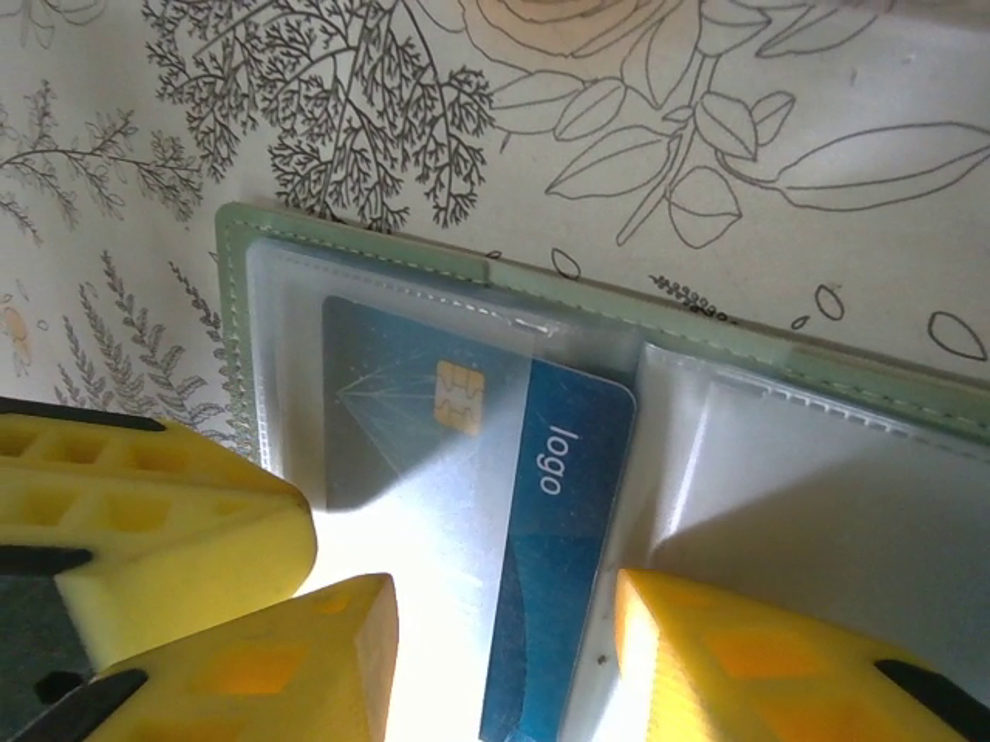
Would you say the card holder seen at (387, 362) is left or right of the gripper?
Left
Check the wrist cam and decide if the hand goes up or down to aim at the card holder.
Up
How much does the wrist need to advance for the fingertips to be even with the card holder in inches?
1.2 inches
